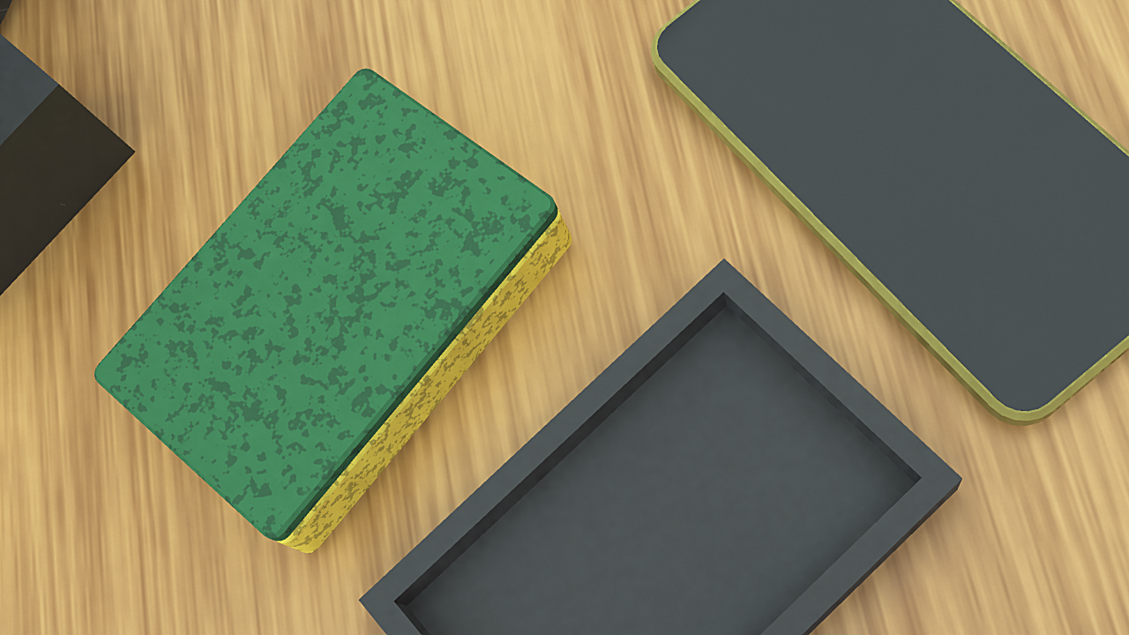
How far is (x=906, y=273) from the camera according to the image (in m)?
0.332

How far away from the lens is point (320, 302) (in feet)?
1.117

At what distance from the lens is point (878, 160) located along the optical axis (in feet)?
1.126

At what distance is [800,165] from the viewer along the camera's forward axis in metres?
0.347

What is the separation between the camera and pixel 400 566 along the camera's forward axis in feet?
1.073

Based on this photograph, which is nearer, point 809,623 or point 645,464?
point 809,623

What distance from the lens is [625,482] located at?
33.4 cm

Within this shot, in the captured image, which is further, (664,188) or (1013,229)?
(664,188)

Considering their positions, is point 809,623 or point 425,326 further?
point 425,326

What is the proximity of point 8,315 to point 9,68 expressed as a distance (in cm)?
7.4

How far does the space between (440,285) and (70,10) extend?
180 millimetres

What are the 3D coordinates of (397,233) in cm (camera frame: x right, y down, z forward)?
(-4.4, -2.2, 34.3)

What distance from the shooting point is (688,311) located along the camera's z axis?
33.4cm

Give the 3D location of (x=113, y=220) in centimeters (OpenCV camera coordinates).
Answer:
(-13.6, -2.9, 39.3)

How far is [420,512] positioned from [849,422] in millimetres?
114

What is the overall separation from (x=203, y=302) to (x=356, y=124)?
0.063 meters

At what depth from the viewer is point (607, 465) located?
33.6 centimetres
